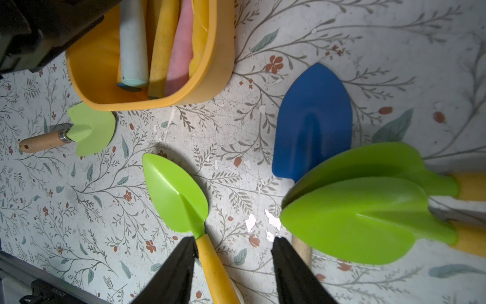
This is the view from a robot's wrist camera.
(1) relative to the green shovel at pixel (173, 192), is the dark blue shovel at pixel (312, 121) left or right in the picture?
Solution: right
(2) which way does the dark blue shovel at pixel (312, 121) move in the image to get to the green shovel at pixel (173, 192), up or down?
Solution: down
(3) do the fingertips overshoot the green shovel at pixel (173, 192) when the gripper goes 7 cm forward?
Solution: No
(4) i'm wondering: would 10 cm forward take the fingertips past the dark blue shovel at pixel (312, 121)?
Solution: Yes
